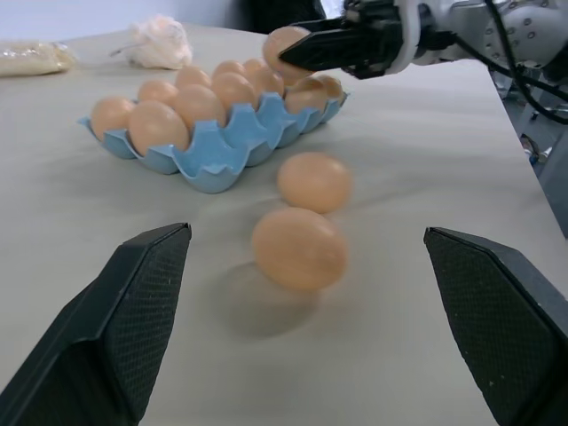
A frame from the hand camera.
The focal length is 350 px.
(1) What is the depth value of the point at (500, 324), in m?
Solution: approx. 0.068 m
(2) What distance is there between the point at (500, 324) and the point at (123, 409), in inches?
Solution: approx. 2.9 in
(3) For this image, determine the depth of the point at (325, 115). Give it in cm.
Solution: approx. 35.5 cm
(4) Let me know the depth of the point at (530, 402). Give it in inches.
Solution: approx. 2.4 in
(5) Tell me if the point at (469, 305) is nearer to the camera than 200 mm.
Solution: yes
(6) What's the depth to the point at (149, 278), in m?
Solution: approx. 0.073 m
